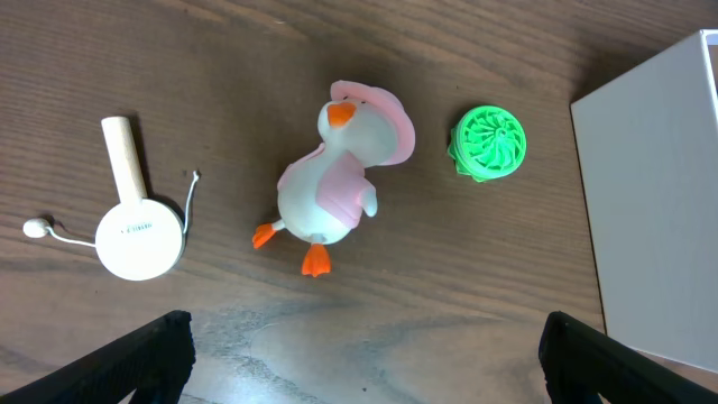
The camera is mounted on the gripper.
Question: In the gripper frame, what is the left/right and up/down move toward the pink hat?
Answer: Left by 1.0 cm, up by 3.6 cm

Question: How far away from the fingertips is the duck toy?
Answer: 11.9 cm

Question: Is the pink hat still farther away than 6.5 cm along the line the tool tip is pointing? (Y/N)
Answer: Y

